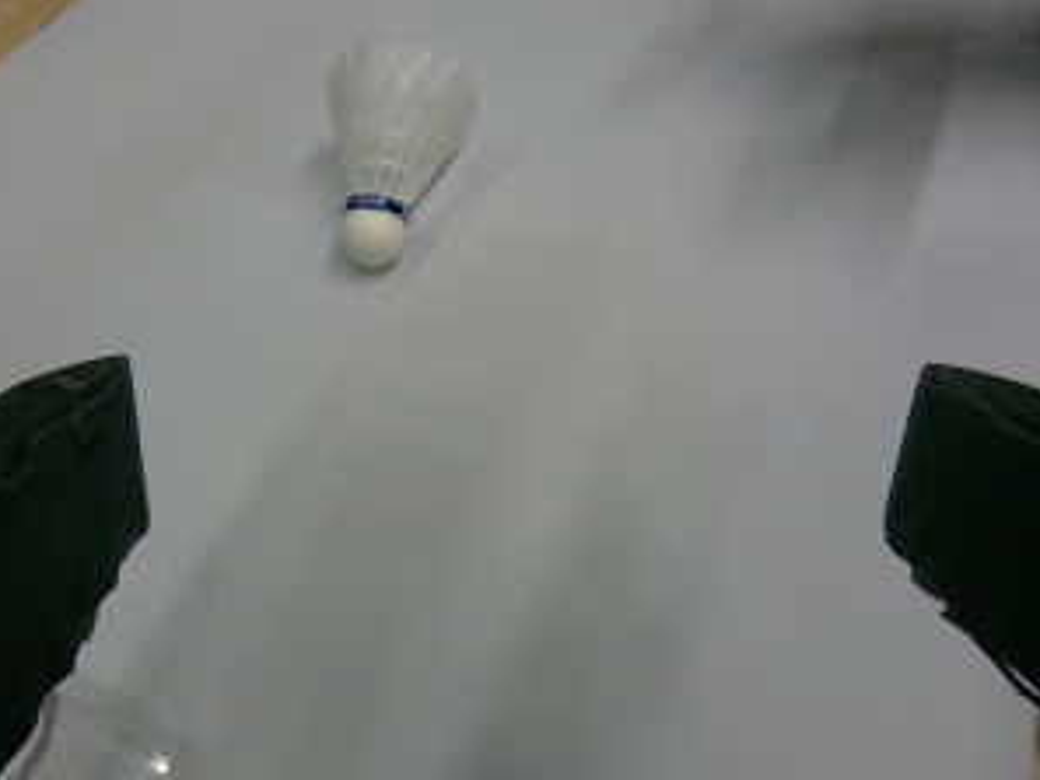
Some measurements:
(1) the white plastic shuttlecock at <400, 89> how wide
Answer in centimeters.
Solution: About 4.5 cm.
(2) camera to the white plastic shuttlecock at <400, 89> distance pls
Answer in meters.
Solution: The camera is 0.286 m from the white plastic shuttlecock at <400, 89>.
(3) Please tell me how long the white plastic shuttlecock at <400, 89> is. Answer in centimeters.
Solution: It comes to about 7.4 cm.
